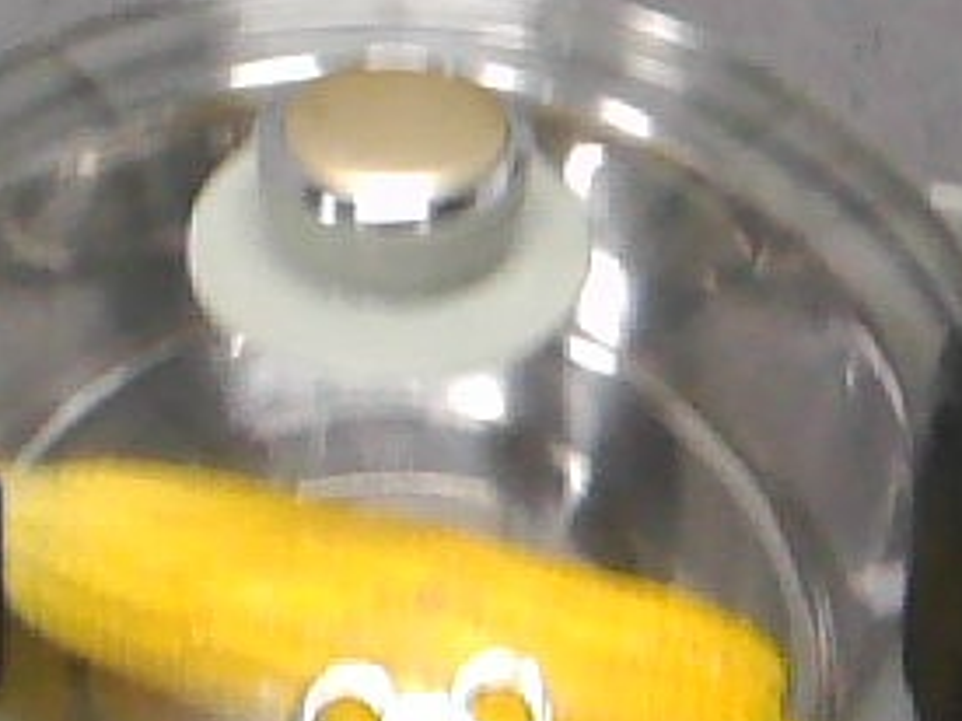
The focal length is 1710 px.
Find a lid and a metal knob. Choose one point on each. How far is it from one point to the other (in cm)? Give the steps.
Lid: at (484, 341), depth ≈ 28.1 cm
Metal knob: at (393, 173), depth ≈ 27.2 cm
Offset in the image plane ≈ 3.1 cm
Depth offset = 28.1 - 27.2 = 0.9 cm
Straight-line distance = sqrt(offset in the image plane^2 + depth offset^2) = sqrt(3.1^2 + 0.9^2) = 3.2 cm
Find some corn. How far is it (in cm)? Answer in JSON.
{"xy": [211, 586], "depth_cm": 26.4}
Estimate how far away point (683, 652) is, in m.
0.27
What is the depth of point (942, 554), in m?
0.11
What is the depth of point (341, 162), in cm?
27.3
